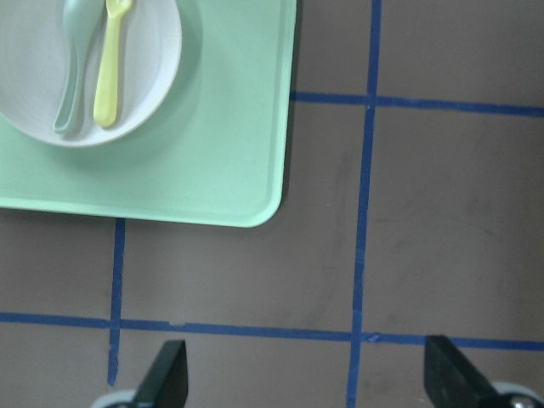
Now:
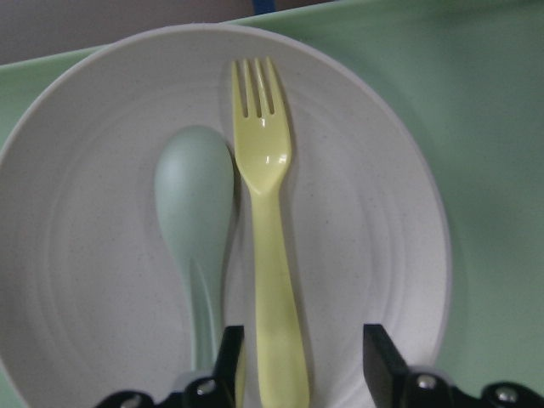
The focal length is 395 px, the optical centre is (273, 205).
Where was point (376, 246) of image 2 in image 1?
[161, 53]
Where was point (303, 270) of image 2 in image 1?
[127, 58]
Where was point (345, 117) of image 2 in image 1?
out of view
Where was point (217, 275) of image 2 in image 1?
[85, 49]
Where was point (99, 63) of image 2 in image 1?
out of view
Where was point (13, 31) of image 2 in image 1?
out of view
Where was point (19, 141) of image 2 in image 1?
out of view
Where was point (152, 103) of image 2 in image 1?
out of view
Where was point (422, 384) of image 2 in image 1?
on the gripper
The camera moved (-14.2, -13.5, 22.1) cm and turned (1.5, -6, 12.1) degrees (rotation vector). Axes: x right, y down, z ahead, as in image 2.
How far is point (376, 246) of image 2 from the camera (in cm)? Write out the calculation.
In image 1: (161, 53)
Lens distortion: small
With the camera's turn undone = (161, 53) rotated by (-1.5, 6, -12.1) degrees = (178, 90)
Shift in x = 178 - 376 = -198 px
Pixels from centre = 178 - 273 = -95 px
Depth = (focal length * move right - pixels from centre * move ahead) / shift = (395 * (-14.2) - (-95) * 22.1) / (-198) = (-5609 - (-2099.5)) / (-198) = -3509.5 / (-198) = 17.7 cm
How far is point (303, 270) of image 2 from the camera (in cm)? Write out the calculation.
In image 1: (127, 58)
Lens distortion: small
With the camera's turn undone = (127, 58) rotated by (-1.5, 6, -12.1) degrees = (148, 103)
Shift in y = 103 - 270 = -167 px
Pixels from centre = 103 - 205 = -102 px
Depth = (focal length * move down - pixels from centre * move ahead) / shift = (395 * (-13.5) - (-102) * 22.1) / (-167) = (-5332.5 - (-2254.2)) / (-167) = -3078.3 / (-167) = 18.4 cm
